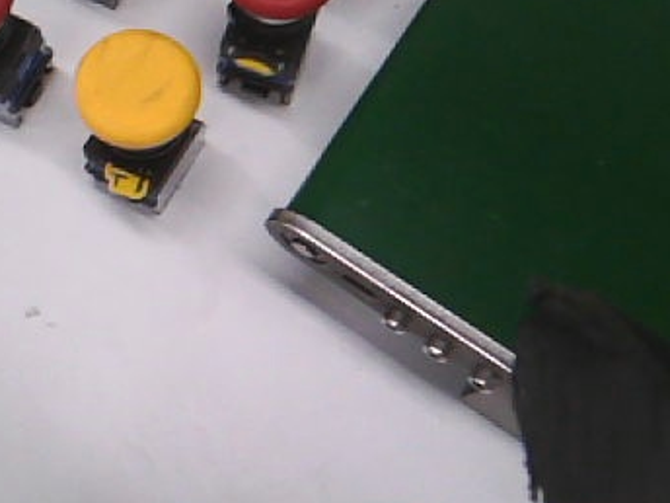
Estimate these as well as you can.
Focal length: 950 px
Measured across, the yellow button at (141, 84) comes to 37 millimetres.
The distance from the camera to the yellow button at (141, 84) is 282 millimetres.
